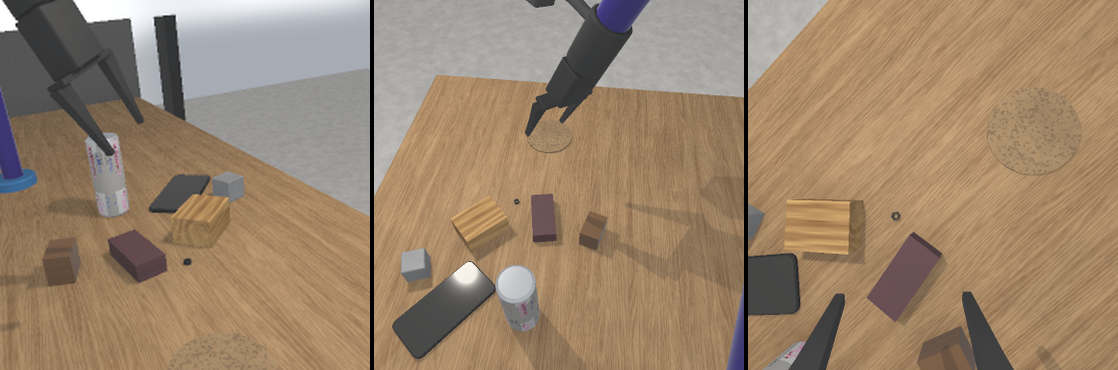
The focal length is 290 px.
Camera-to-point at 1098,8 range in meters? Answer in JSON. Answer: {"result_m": 0.330}
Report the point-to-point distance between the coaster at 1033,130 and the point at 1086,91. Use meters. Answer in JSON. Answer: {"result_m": 0.073}
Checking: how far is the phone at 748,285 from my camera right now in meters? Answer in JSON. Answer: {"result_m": 0.375}
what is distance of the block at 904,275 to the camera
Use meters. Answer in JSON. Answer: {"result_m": 0.330}
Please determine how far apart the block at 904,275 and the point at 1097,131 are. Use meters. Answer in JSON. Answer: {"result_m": 0.267}
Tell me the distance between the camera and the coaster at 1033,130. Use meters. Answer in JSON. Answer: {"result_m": 0.334}
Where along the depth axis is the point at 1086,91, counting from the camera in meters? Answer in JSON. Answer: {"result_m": 0.331}
